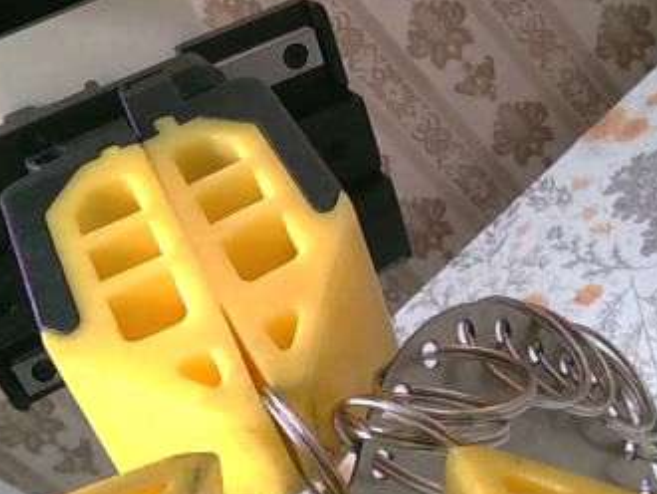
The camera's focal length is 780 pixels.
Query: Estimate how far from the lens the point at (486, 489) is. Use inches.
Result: 3.1in.
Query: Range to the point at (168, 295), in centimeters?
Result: 11.8cm.
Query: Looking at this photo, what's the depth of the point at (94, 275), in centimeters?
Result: 11.9cm.
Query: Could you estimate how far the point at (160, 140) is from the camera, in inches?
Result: 5.4in.
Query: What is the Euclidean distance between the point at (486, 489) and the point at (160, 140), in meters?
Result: 0.084m.
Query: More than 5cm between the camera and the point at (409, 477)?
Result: Yes.
